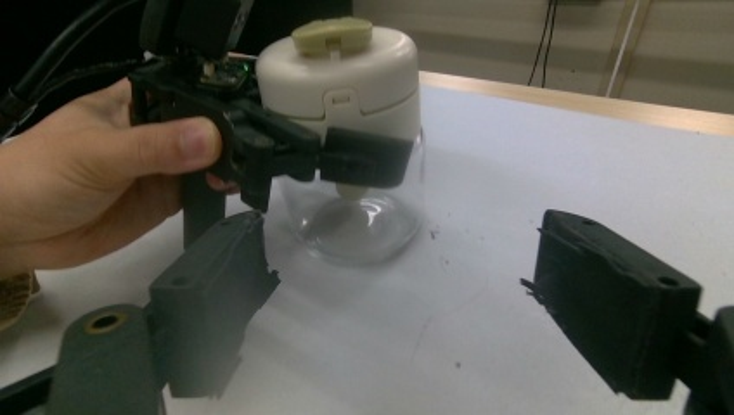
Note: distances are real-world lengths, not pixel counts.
direct distance the spot at pixel (85, 118)–the spot at pixel (148, 199): 4.7 centimetres
viewer distance to the spot at pixel (695, 28): 110.2 centimetres
nearest pick (the spot at pixel (501, 258), the spot at pixel (213, 99)): the spot at pixel (213, 99)
depth of the spot at pixel (23, 367): 18.6 centimetres
closer: the spot at pixel (148, 199) or the spot at pixel (651, 360): the spot at pixel (651, 360)
depth reading for the spot at pixel (85, 118): 15.9 centimetres
the spot at pixel (501, 258) / the spot at pixel (23, 367) distance: 25.5 centimetres
3D dist the spot at pixel (651, 360) to the spot at pixel (213, 99): 15.6 centimetres
